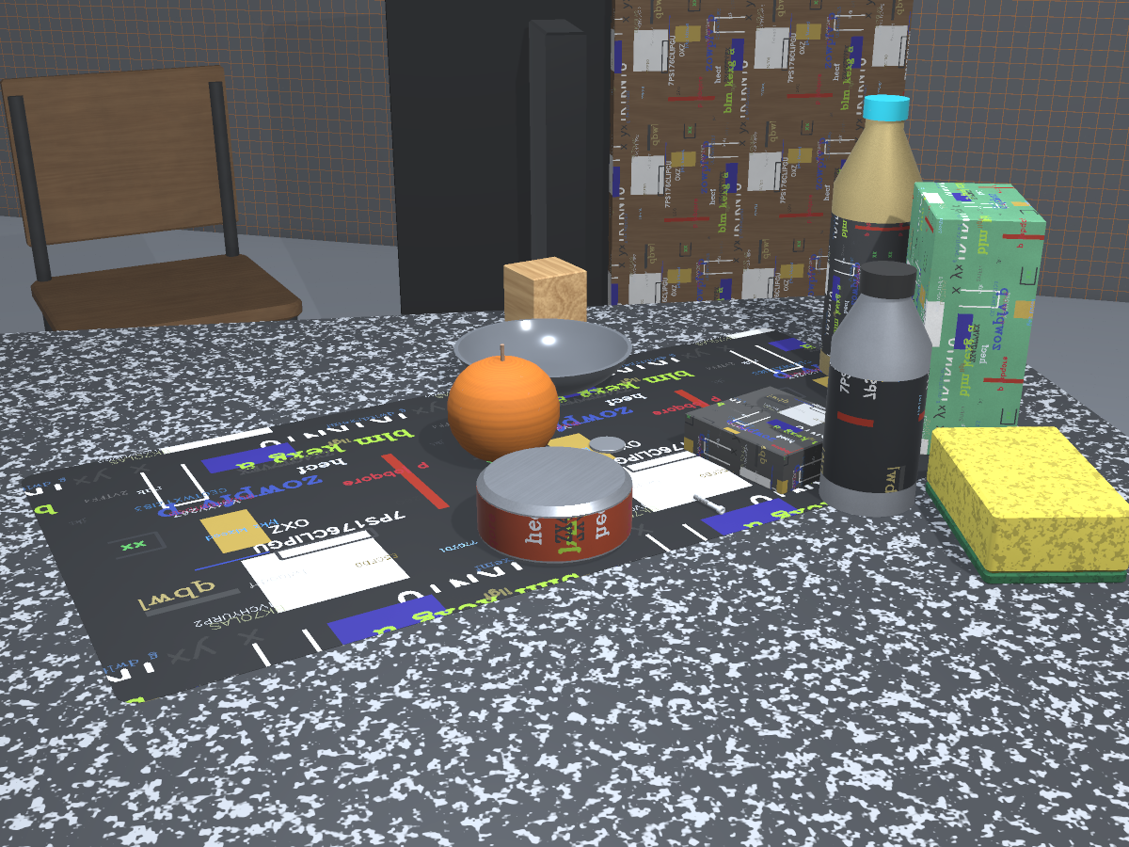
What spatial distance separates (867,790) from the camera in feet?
1.696

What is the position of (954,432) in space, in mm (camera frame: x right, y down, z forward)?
(224, 5, 748)

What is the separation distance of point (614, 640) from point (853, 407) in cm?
20.2

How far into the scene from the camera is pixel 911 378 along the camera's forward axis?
2.323 feet

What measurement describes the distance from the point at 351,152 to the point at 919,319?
4.010m

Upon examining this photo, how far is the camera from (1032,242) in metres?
0.758

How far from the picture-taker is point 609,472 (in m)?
0.709

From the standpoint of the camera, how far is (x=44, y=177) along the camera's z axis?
2531 millimetres

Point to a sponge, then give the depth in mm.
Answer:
(1027, 506), 659 mm

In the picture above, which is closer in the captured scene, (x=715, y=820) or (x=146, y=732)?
(x=715, y=820)

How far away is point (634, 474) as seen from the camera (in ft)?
2.592

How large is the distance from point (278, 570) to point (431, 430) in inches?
7.78

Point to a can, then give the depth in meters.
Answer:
(554, 505), 0.672 meters

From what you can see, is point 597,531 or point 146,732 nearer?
point 146,732

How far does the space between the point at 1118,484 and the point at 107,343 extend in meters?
0.733

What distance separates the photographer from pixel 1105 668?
596 mm

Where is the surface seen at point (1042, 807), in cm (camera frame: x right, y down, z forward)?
(18.7, 15.0, 50.8)

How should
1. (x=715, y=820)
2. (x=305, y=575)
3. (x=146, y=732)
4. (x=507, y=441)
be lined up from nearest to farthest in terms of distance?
1. (x=715, y=820)
2. (x=146, y=732)
3. (x=305, y=575)
4. (x=507, y=441)

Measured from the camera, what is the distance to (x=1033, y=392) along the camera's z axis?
0.916 m
